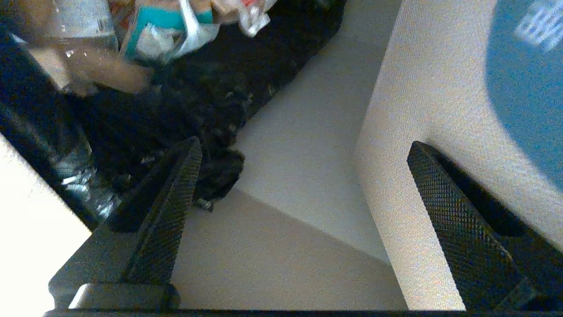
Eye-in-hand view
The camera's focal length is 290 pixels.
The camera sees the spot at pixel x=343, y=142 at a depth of 31.2 cm.
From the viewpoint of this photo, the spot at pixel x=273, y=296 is 21.2 cm away.
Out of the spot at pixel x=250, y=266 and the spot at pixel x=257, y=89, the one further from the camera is the spot at pixel x=257, y=89.
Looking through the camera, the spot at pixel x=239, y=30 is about 34.3 cm away.
